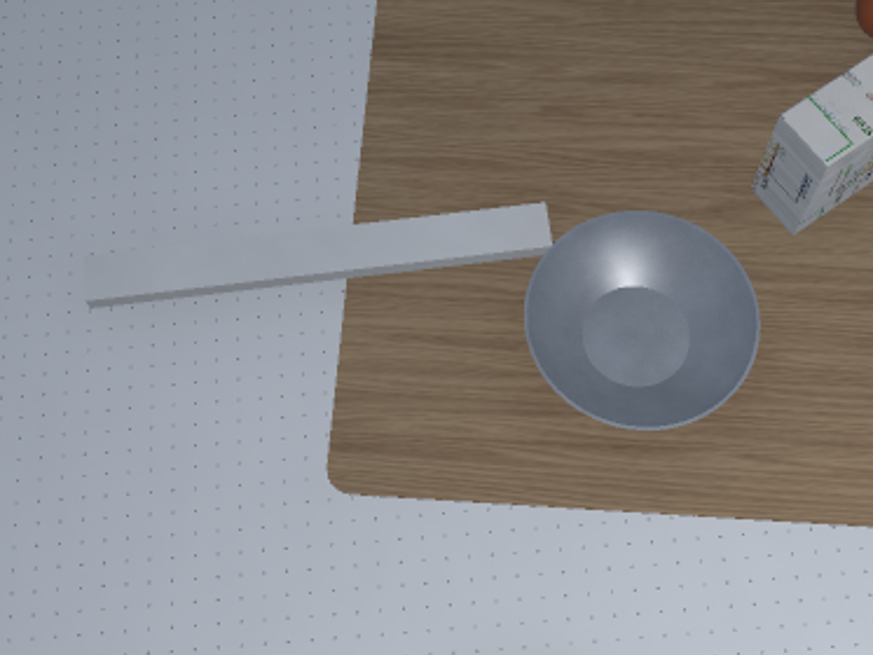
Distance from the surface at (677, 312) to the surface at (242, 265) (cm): 24.2
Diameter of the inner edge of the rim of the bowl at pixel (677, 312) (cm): 12.1
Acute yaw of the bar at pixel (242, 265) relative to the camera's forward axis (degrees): 88
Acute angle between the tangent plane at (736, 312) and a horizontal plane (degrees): 46
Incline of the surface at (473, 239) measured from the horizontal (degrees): 0
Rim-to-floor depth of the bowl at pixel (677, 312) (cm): 2.9
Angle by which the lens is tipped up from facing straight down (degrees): 21
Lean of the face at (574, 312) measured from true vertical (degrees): 56
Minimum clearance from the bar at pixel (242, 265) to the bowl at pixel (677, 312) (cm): 1.5
